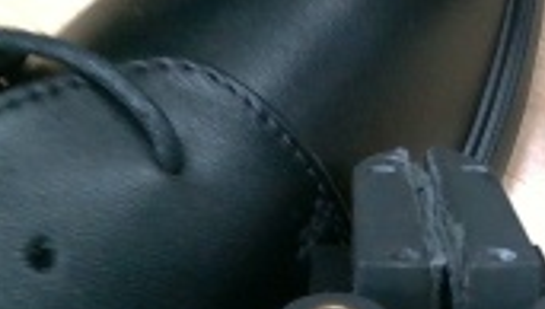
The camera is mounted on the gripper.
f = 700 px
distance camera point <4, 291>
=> around 8.7 cm
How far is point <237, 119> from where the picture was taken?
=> around 8.4 cm
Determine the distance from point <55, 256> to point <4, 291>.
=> around 0.7 cm
